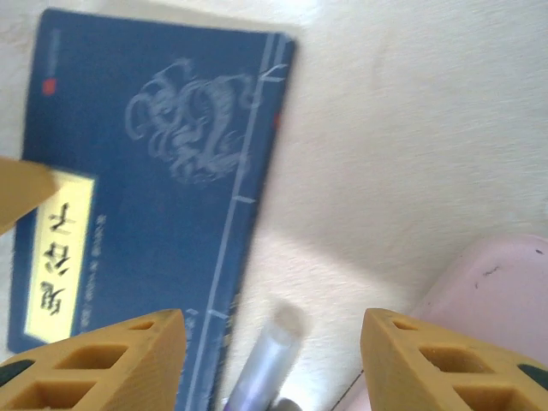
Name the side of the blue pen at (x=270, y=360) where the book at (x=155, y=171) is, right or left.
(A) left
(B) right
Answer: (A) left
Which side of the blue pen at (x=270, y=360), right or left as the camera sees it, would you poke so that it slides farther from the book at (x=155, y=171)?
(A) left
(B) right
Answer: (A) left
